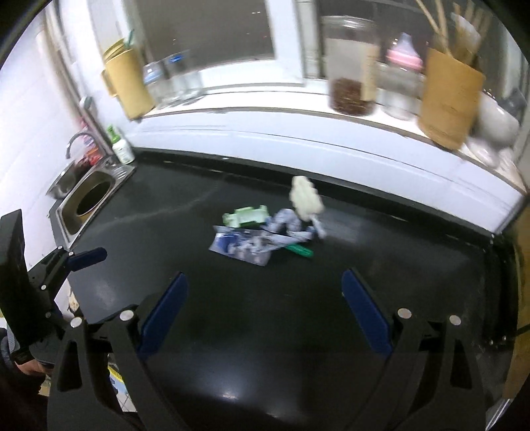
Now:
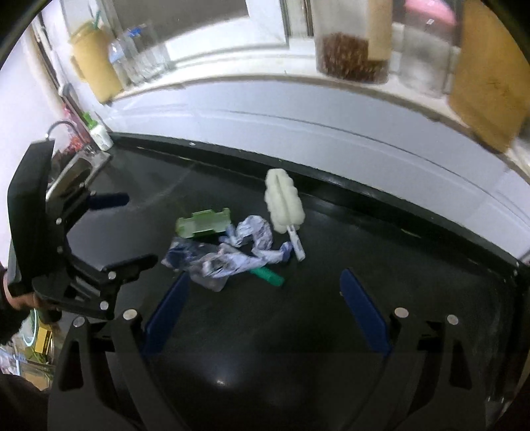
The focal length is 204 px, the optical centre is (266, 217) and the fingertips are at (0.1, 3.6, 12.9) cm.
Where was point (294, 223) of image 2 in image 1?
[316, 213]
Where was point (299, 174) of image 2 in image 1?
[315, 180]
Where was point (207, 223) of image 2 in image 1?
[249, 217]
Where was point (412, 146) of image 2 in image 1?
[392, 154]
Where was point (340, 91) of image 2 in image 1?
[342, 120]
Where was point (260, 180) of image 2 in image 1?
[284, 186]
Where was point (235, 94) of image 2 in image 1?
[267, 121]
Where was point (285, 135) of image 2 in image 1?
[305, 151]
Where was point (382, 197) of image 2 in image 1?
[375, 192]
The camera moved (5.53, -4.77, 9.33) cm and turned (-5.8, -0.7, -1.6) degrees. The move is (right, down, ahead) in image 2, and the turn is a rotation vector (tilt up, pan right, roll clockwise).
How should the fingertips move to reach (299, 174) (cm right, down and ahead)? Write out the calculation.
Same point in image 1: (315, 180)
Lens distortion: too large to triangulate
Depth by eye: about 28.1 cm
Right of the camera: about 4.6 cm
Down from the camera: about -6.1 cm
Offset = (right, down, depth) - fingertips = (4.6, -6.1, 28.1) - (0.1, 3.6, 12.9) = (4.5, -9.7, 15.2) cm
Is that point where the fingertips would close? no
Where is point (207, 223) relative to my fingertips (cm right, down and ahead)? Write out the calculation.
Same point in image 1: (249, 217)
Lens distortion: small
With the camera's turn undone = (249, 217) rotated by (5.8, 0.7, 1.6) degrees = (252, 196)
Parallax in x = 252 - 207 = 45 px
Pixels from centre = 252 - 266 = -14 px
Depth = (focal length * move right - pixels from centre * move ahead) / parallax = (204 * 5.53 - (-14) * 9.33) / 45 = (1128.12 - (-130.62)) / 45 = 1258.74 / 45 = 28.0 cm
Right of the camera: about -8.3 cm
Down from the camera: about 0.9 cm
Offset = (right, down, depth) - fingertips = (-8.3, 0.9, 28.0) - (0.1, 3.6, 12.9) = (-8.4, -2.7, 15.1) cm
Is that point where the fingertips would close? no
